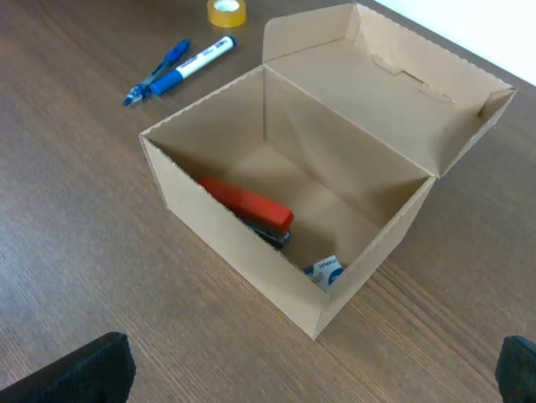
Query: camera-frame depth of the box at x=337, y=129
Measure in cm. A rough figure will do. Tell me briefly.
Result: From the lens, the box is about 34 centimetres away.
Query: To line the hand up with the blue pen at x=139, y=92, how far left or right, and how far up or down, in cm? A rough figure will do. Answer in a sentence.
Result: To line the gripper up with the blue pen at x=139, y=92, it should move 21 centimetres to the left and 1 centimetre up.
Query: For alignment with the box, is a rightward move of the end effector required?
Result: yes
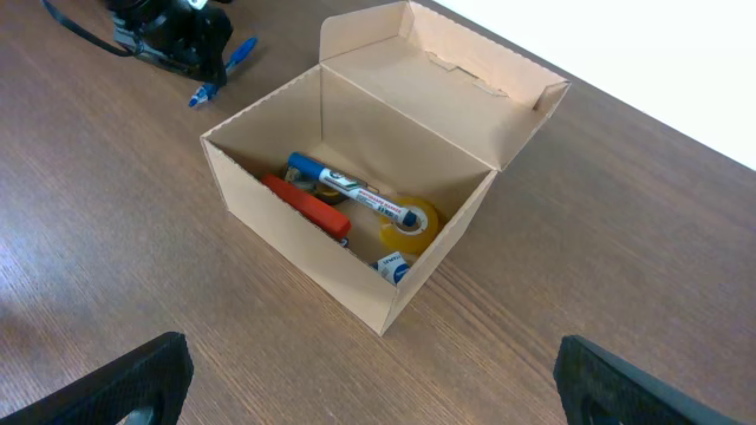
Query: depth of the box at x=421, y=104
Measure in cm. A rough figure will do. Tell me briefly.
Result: From the lens, the box is about 34 centimetres away.
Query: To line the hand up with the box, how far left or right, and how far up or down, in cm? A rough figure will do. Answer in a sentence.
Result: To line the gripper up with the box, it should move 4 centimetres to the right and 2 centimetres up.
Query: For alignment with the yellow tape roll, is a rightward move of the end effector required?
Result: yes
